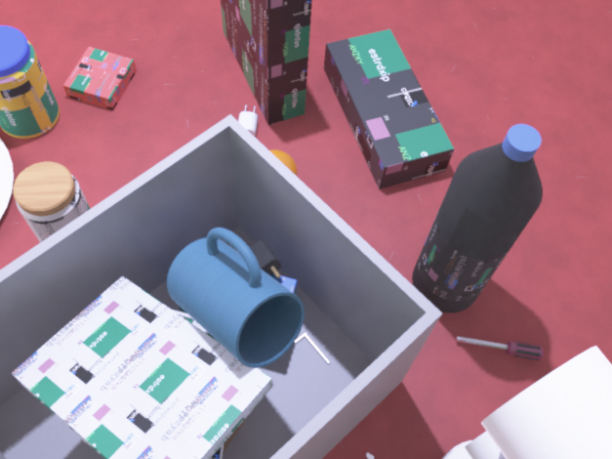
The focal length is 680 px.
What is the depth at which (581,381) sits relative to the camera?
0.353 metres

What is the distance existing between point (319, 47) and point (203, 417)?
667 millimetres

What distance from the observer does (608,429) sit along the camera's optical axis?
1.121 ft

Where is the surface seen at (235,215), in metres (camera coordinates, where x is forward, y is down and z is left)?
(0.866, -0.018, 0.090)

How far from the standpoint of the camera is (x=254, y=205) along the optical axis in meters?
0.798

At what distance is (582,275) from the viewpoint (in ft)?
2.904

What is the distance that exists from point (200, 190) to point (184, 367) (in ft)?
0.744

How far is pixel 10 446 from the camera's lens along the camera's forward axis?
750mm

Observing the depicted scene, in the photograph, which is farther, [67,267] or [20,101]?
[20,101]

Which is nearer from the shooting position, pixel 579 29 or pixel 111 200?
pixel 111 200

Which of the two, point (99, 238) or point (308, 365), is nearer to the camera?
point (99, 238)

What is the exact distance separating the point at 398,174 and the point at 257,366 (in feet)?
1.345

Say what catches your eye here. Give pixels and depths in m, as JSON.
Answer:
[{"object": "box", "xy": [387, 108], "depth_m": 0.934}, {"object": "charger", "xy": [249, 120], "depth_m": 0.954}, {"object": "jar", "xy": [48, 197], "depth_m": 0.746}, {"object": "book", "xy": [142, 382], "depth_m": 0.598}]

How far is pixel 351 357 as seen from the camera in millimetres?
816

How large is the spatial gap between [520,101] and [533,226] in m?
0.217

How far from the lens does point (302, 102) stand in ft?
3.162

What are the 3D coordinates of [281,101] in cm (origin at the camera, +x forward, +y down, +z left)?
(94.3, -17.9, 3.4)

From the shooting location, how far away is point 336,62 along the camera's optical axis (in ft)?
3.187
